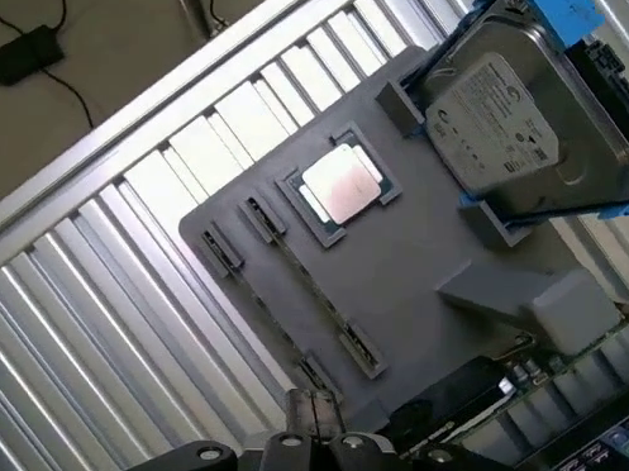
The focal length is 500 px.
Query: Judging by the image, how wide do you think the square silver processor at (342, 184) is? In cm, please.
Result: Roughly 4.9 cm.
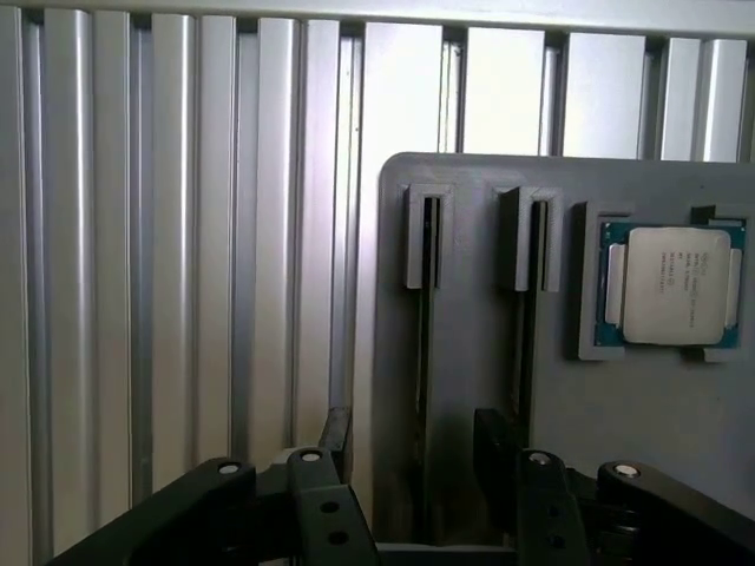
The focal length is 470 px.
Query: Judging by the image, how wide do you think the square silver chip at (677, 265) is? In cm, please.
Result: Roughly 3.8 cm.
